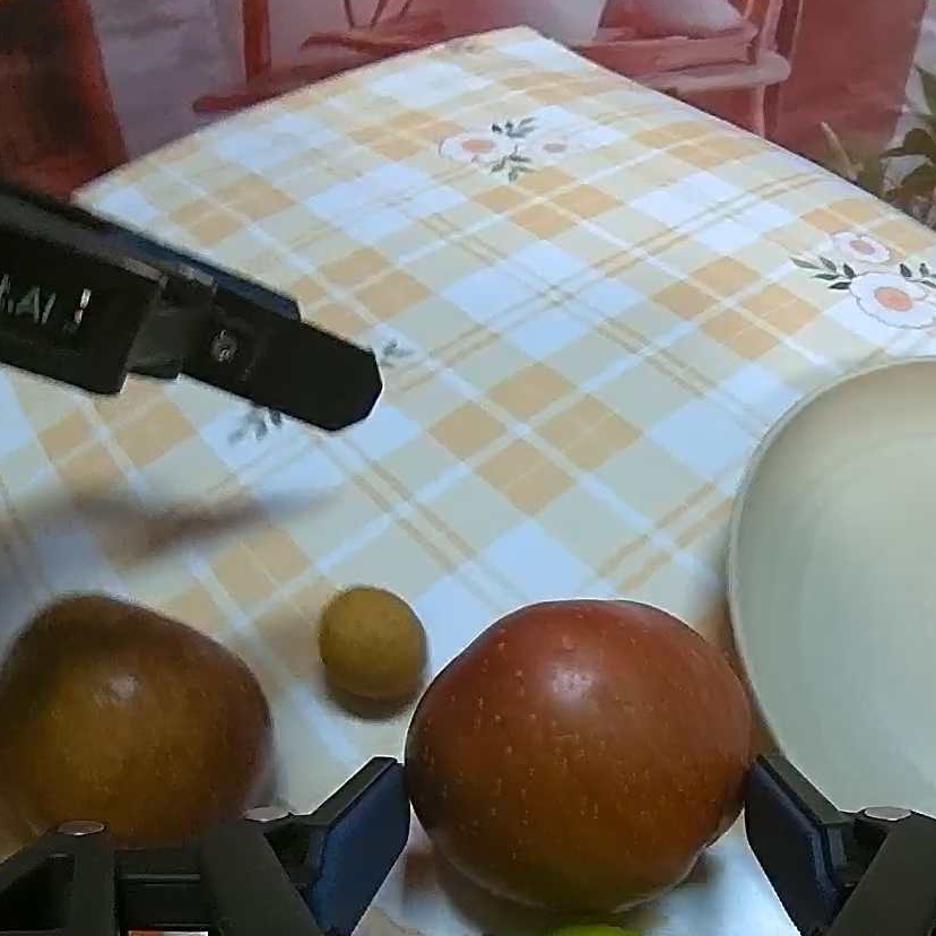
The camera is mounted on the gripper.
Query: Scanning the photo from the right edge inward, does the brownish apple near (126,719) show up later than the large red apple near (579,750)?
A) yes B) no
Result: A)
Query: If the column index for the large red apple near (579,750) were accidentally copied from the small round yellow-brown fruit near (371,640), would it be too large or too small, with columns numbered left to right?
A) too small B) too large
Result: A)
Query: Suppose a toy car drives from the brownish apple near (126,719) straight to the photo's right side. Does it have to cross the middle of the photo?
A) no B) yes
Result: B)
